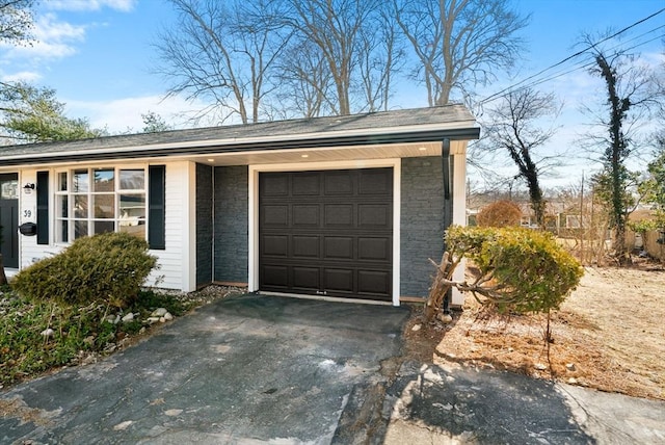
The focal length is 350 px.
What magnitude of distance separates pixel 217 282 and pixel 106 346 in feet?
9.00

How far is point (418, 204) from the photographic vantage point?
5.49m

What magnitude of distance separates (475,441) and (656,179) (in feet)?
43.7

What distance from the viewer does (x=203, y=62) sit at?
15781mm

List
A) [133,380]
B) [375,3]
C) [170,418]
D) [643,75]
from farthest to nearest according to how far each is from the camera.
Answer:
[375,3], [643,75], [133,380], [170,418]

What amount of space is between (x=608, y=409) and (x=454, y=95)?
1336 centimetres

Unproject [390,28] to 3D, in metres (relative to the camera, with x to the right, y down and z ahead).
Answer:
(2.48, -8.34, 15.08)

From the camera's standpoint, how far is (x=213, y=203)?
666 cm

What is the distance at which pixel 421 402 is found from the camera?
2773 mm

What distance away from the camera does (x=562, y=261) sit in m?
3.26

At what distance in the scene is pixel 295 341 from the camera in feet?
13.5

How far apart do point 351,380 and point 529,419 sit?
1401 mm

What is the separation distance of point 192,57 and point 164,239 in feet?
41.4

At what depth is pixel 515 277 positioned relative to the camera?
3336 mm

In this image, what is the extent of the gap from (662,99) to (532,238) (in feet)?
44.4

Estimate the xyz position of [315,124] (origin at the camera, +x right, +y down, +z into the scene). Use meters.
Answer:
(-0.31, -1.75, 6.25)

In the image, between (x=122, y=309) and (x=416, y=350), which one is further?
(x=122, y=309)

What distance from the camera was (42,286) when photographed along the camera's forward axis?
12.5 ft

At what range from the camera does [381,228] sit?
5.77 m

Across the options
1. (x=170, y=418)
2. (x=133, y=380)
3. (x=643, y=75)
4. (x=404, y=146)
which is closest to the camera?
(x=170, y=418)

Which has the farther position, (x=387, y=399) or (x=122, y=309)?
(x=122, y=309)

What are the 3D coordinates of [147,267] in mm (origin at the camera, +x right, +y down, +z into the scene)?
(-2483, 605, 4691)
